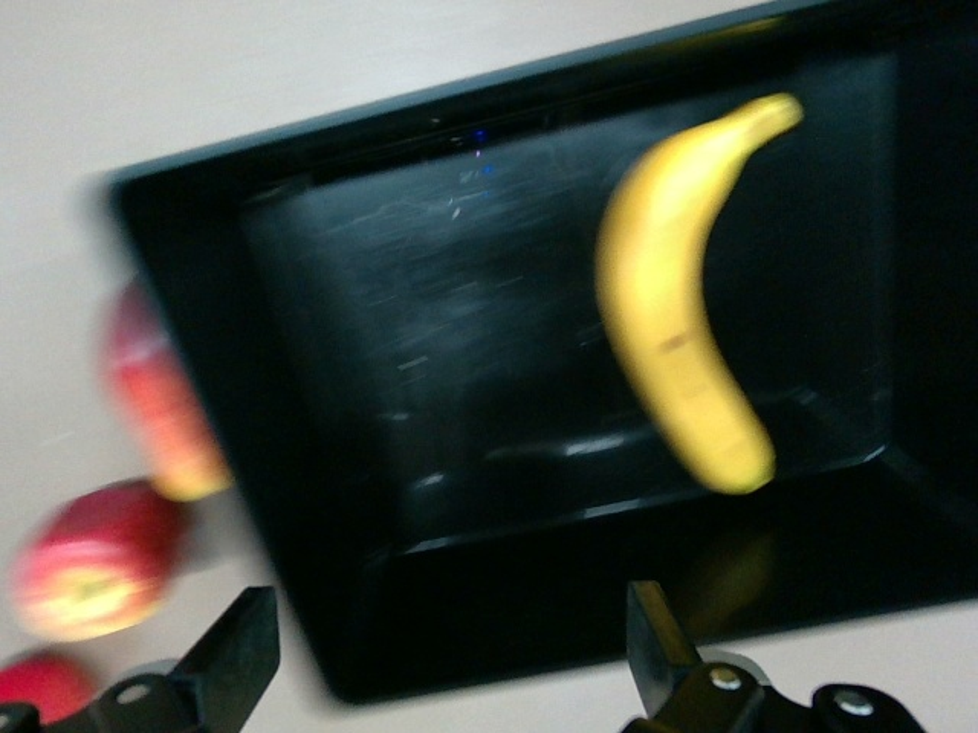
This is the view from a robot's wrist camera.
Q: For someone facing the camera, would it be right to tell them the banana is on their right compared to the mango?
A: No
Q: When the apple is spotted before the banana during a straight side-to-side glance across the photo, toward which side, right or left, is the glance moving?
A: Right
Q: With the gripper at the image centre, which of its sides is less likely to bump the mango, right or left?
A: Right
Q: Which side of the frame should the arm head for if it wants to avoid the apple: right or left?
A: Right
